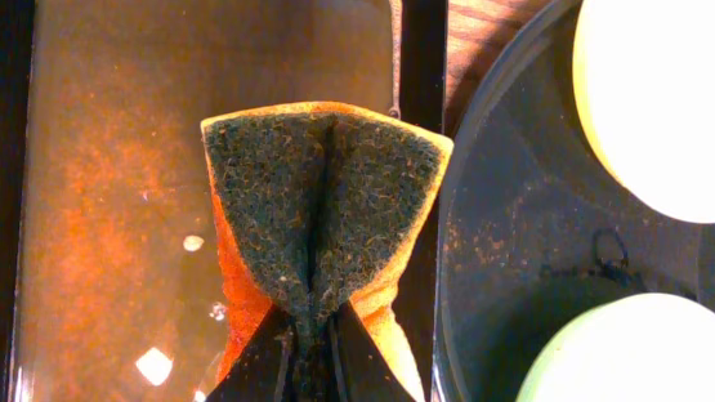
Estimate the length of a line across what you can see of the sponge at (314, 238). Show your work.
True size ~ 5.1 cm
Edges: (301, 357), (330, 103)
Size in the image = sqrt((330 - 301)**2 + (357 - 103)**2) = 256 px
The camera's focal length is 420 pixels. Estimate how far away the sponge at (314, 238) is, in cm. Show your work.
Depth = focal length * true size / size in the image = 420 * 5.1 / 256 = 8.4 cm
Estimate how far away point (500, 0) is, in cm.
23.2
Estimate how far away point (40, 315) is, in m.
0.187
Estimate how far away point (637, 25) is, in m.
0.227
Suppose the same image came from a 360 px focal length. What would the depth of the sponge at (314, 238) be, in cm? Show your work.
Depth = focal length * true size / size in the image = 360 * 5.1 / 256 = 7.2 cm
